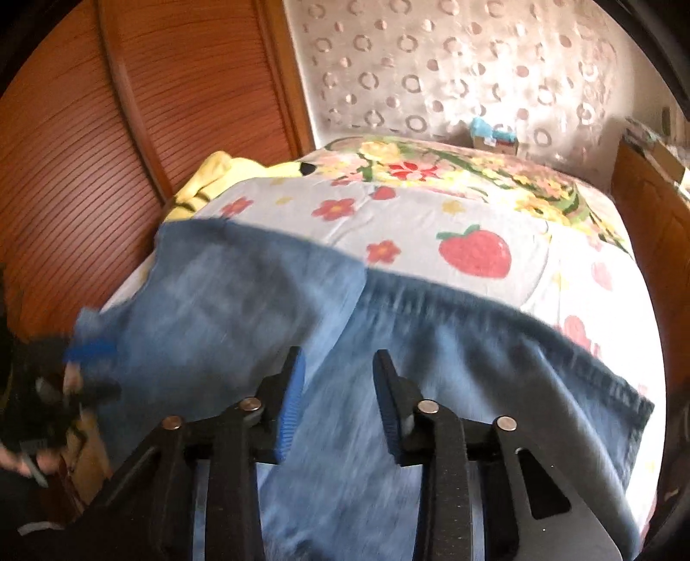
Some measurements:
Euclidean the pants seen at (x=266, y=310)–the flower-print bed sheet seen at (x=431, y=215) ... 21.1 cm.
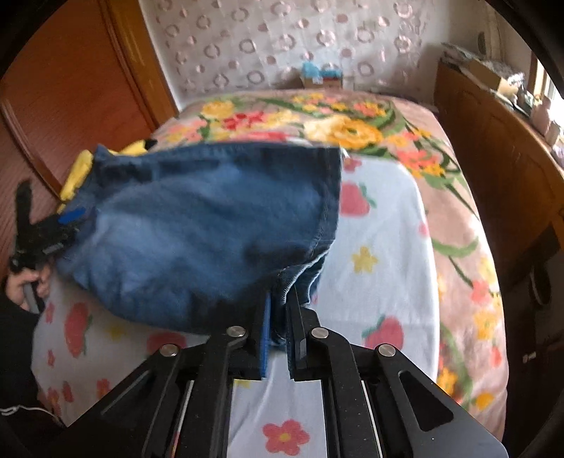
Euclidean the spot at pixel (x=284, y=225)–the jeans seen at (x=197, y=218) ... 8.6 cm.
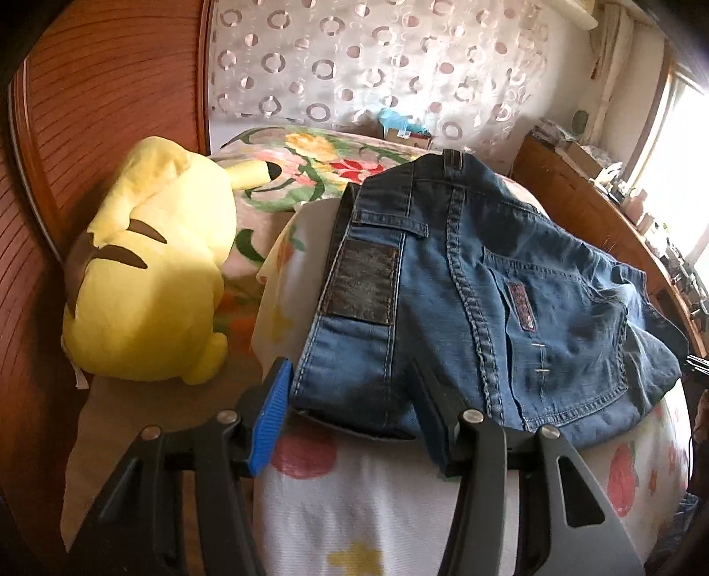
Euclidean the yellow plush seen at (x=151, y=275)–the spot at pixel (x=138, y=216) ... 9.8 cm.
